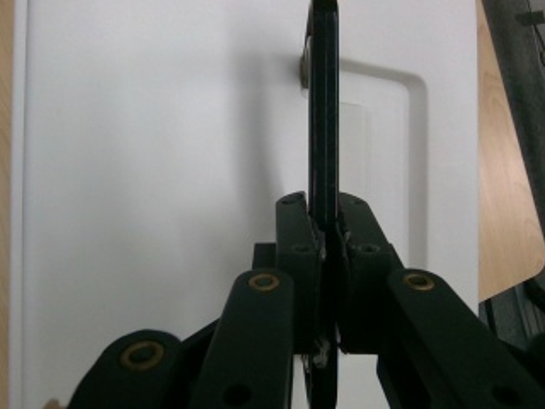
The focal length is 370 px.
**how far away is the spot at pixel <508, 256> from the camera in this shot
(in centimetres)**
Approximately 37.9 centimeters

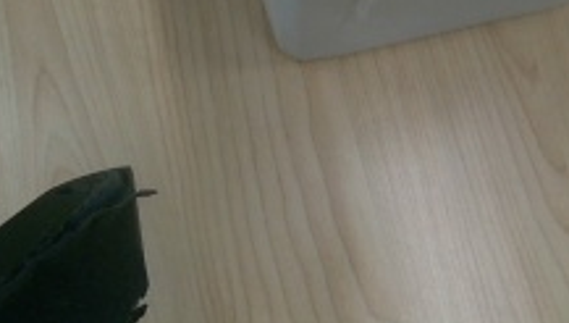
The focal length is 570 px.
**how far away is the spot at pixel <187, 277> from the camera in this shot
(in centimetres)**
Approximately 25.8 centimeters

